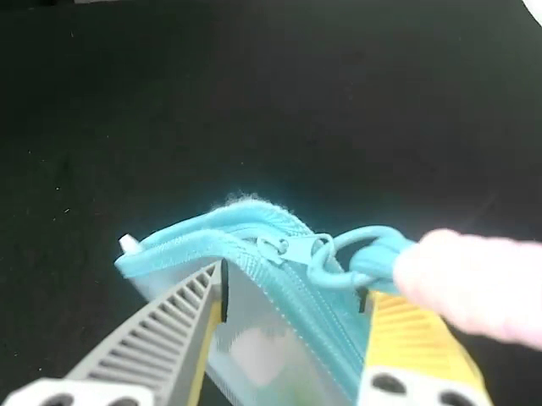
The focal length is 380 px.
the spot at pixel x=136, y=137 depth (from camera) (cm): 27.2
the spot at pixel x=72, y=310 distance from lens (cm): 26.0
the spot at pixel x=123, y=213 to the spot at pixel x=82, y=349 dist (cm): 9.3
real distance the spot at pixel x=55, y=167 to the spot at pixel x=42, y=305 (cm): 9.4
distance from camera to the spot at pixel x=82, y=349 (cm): 25.4
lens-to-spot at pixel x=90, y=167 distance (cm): 27.1
